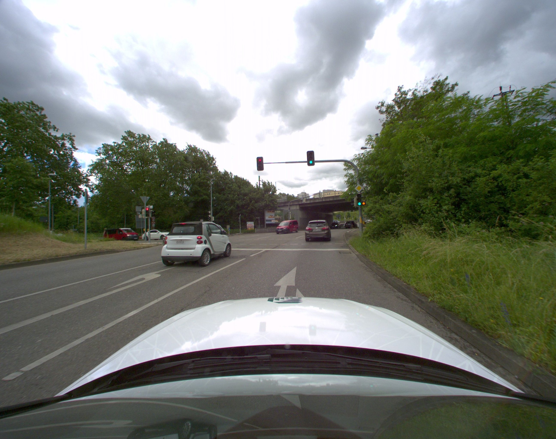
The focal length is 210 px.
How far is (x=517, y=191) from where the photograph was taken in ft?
20.3

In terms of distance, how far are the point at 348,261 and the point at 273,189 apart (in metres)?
36.8

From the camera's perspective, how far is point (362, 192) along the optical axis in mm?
14846

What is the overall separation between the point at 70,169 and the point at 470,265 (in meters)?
41.3

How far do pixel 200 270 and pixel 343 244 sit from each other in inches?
337

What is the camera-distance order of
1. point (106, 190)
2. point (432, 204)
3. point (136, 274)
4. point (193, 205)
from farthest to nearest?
point (193, 205) > point (106, 190) > point (432, 204) > point (136, 274)

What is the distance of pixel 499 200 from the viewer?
22.4 feet

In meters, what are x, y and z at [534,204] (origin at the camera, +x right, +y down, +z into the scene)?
(6.81, -0.36, 5.62)

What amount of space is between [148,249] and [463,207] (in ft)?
50.8

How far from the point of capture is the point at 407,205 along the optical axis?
8.15 m

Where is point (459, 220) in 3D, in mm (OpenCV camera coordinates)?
(5887, 83, 6911)

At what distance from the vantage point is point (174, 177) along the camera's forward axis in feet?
134

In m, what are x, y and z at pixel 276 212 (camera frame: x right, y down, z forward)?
(-1.08, -1.05, 40.50)

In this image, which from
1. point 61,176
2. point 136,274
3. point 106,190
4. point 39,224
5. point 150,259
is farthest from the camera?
point 106,190

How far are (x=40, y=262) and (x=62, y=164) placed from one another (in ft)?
104

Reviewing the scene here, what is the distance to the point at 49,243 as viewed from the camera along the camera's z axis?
1153 centimetres

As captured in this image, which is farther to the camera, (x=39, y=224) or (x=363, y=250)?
(x=39, y=224)

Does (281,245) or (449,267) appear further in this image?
(281,245)

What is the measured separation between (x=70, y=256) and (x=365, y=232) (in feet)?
44.2

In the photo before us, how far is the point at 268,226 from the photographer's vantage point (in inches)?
1601

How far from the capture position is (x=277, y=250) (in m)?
10.6

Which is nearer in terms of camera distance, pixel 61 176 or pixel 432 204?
pixel 432 204

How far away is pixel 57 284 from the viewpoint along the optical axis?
5180mm
